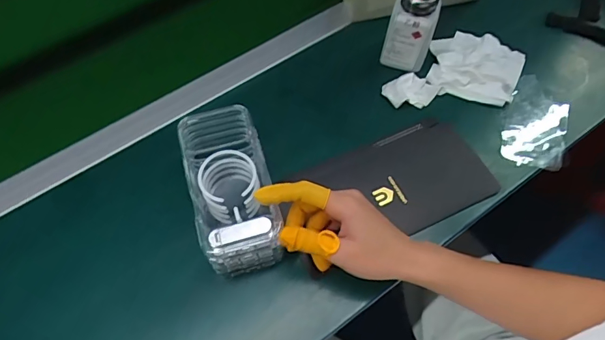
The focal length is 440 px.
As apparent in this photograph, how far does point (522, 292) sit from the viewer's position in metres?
0.40

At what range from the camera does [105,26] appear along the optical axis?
3.784 feet

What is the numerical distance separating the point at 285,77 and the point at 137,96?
3.142 ft

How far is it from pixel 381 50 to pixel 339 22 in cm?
8.2

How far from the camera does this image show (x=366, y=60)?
550 mm

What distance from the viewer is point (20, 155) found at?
4.264 feet

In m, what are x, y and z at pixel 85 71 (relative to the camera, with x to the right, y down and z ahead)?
(-0.619, -0.279, 1.239)

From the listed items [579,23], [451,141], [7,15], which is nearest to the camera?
[451,141]

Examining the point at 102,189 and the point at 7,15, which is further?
the point at 7,15

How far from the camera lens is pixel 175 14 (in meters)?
1.11

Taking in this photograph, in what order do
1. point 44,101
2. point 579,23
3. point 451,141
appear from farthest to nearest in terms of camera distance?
point 44,101, point 579,23, point 451,141

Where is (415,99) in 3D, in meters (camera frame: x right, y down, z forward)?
(0.136, -0.084, 0.523)

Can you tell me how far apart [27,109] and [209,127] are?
1050 millimetres

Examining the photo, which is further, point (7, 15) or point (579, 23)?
point (7, 15)

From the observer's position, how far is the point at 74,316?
0.43 m

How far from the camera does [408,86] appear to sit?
1.758 ft

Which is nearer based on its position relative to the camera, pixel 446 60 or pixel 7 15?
pixel 446 60

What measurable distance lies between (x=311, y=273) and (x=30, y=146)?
3.972ft

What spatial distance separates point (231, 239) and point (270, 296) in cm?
8.6

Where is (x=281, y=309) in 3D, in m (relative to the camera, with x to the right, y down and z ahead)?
(-0.021, 0.138, 0.431)

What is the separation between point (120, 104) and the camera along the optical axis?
1.37m

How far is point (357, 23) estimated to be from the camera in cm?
58.6

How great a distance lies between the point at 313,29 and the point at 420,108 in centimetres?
17.1
